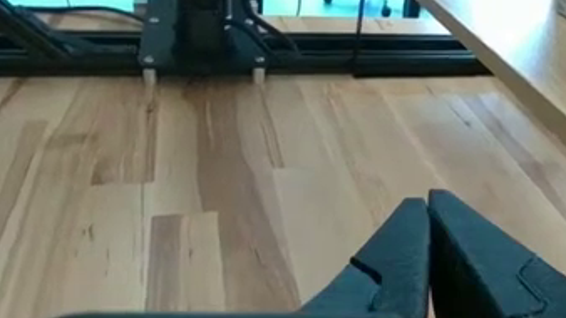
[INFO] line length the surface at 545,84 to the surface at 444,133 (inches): 9.5
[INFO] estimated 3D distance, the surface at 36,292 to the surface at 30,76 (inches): 11.4
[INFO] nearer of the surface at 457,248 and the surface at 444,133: surface at 457,248
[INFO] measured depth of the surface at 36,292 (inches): 13.7
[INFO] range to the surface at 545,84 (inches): 10.7
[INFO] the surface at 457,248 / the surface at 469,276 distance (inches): 0.3
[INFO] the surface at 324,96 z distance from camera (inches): 22.2
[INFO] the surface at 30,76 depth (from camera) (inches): 22.4
